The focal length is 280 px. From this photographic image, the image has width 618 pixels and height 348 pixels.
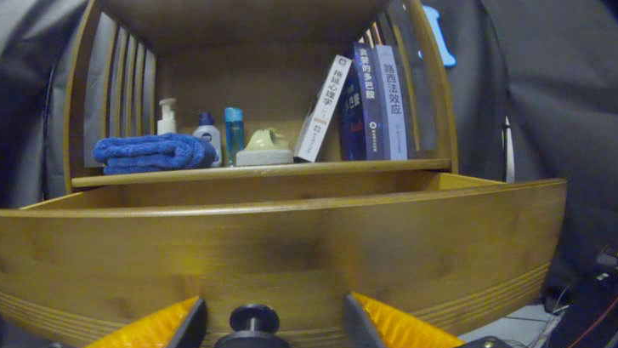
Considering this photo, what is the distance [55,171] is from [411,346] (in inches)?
34.18

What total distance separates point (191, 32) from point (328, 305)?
67.6 centimetres

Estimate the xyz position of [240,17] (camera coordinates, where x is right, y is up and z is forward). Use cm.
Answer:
(-13.3, 39.9, 50.8)

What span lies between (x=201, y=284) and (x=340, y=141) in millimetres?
573

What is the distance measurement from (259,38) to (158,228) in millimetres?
670

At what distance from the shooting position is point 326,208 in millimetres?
143

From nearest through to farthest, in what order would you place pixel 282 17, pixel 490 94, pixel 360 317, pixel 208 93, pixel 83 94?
pixel 360 317, pixel 83 94, pixel 282 17, pixel 208 93, pixel 490 94

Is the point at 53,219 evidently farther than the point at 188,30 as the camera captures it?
No

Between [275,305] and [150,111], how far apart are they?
62.2cm

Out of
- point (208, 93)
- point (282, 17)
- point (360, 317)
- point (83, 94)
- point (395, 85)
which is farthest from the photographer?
point (208, 93)

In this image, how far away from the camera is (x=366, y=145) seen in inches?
20.19

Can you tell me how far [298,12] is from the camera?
513 millimetres

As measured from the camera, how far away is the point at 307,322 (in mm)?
146

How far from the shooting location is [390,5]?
458 mm

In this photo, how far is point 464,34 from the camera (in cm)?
83.7

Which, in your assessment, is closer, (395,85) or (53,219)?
(53,219)

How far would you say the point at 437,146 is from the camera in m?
0.391

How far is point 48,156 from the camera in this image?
0.524 m

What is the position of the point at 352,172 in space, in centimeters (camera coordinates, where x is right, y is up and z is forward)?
(6.0, 0.3, 38.0)

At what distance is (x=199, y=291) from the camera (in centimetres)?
13.5

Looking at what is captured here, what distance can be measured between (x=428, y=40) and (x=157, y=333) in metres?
0.493

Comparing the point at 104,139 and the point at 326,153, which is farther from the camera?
the point at 326,153

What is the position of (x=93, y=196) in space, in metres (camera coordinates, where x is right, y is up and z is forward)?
(-0.270, -0.028, 0.273)
